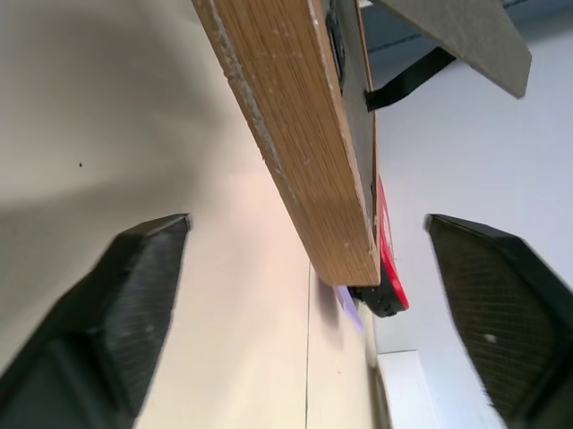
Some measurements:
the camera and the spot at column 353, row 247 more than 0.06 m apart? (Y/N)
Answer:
Y.
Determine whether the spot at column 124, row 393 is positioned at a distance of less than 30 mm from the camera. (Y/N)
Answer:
N.
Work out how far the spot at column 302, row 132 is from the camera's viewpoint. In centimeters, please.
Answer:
Looks like 9.3 cm.
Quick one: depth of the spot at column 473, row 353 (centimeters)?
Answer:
Around 8.0 cm.
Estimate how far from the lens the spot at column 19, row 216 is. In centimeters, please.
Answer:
Close to 9.1 cm.
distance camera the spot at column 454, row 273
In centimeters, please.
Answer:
8.8 cm or so.
